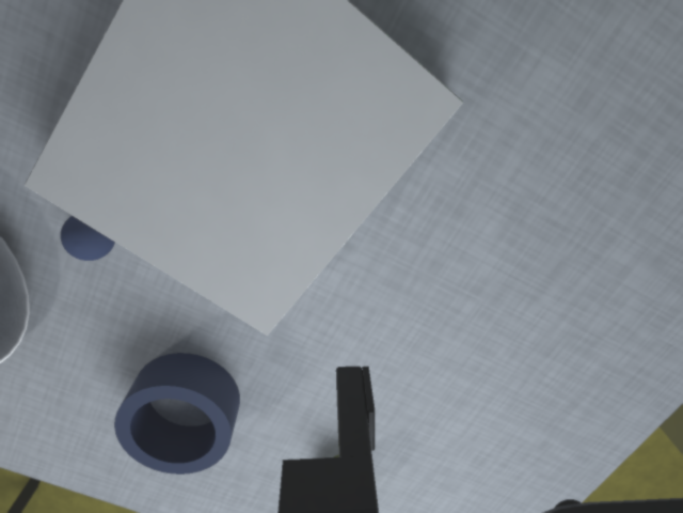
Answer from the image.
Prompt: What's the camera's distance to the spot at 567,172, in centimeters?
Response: 40.2 centimeters.

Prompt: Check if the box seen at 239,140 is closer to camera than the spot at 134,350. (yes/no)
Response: Yes.

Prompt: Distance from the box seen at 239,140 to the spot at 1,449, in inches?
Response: 17.1 inches.

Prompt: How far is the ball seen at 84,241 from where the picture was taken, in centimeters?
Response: 37.8 centimeters.

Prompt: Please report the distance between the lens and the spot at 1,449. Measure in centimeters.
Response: 51.3 centimeters.

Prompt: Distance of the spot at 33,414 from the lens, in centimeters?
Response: 49.5 centimeters.

